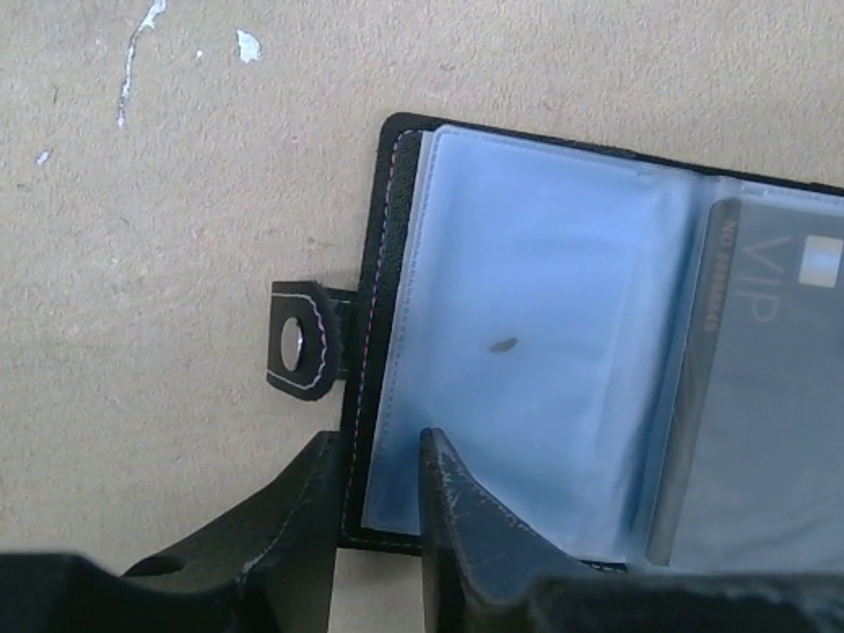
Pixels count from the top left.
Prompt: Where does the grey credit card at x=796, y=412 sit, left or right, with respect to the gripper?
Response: I'd say right.

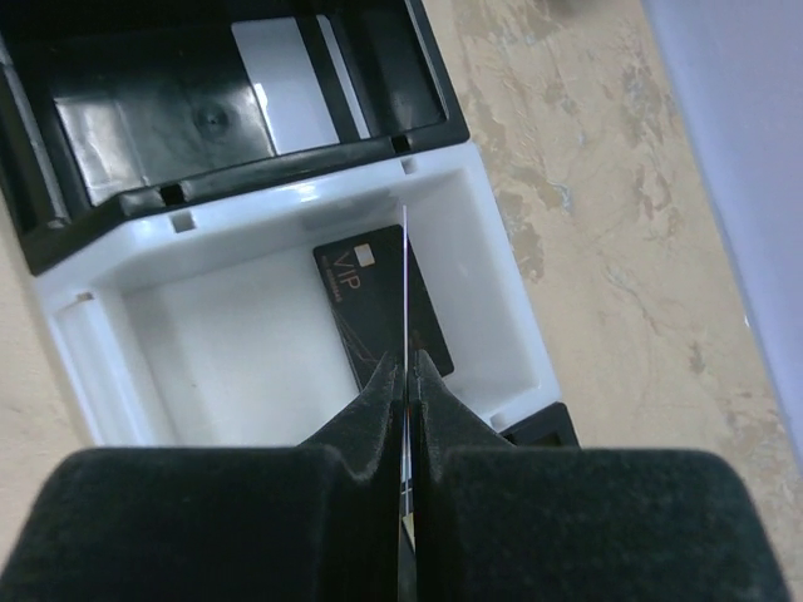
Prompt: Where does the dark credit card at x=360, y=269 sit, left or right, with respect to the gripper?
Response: I'd say left.

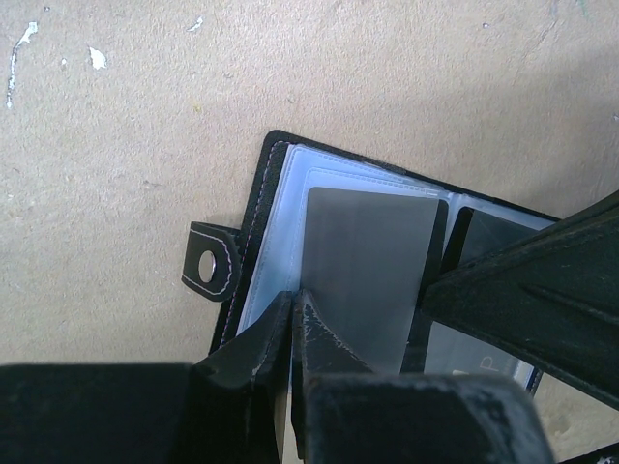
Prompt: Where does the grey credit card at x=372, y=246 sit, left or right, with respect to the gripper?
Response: I'd say right.

